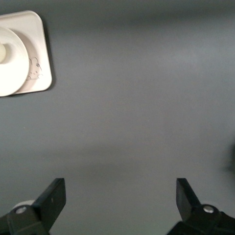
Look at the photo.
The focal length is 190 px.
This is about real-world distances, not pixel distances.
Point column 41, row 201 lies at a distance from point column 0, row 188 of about 66.4 cm.
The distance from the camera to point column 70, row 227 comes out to 64.1 cm.
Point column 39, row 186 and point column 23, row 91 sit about 30.9 cm from each other.
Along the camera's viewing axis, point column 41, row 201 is 12.2 cm out.
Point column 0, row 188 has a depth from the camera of 65.7 cm.
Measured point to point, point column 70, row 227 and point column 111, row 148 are 31.4 cm apart.
